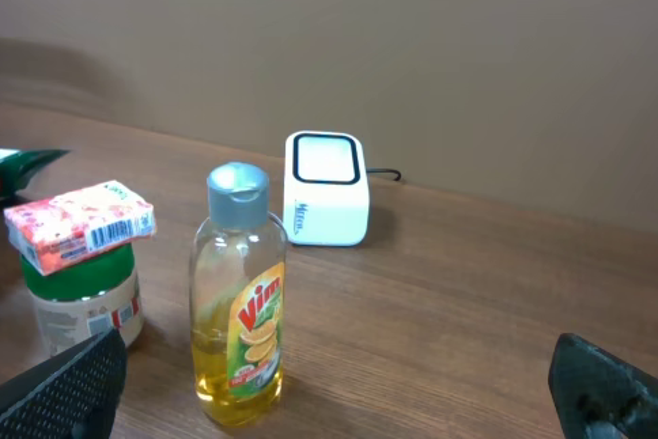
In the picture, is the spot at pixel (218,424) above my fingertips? No
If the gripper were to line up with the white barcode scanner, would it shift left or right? Left
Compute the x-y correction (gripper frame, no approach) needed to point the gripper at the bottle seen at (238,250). Left: 5.2 centimeters / down: 5.0 centimeters
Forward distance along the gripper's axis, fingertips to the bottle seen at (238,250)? 12.3 centimeters
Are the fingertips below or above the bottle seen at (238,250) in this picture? Below
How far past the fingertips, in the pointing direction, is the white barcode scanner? 33.4 centimeters
